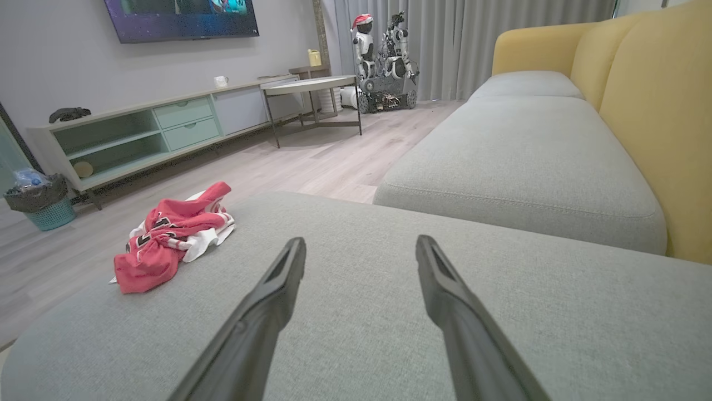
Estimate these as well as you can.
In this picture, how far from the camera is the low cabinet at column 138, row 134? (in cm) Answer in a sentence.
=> The depth is 177.0 cm.
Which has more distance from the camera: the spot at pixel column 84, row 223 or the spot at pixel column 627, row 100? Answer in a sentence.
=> The spot at pixel column 84, row 223 is more distant.
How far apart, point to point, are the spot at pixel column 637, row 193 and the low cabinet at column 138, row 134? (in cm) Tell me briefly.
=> Roughly 240.8 cm in a straight line.
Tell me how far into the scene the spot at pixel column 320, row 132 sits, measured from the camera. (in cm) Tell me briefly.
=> About 266.7 cm from the camera.
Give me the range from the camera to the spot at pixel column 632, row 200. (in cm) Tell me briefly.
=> About 47.7 cm.
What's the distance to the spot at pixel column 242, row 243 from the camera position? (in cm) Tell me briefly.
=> Roughly 42.3 cm from the viewpoint.
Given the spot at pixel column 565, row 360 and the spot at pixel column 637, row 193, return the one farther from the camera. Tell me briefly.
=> the spot at pixel column 637, row 193
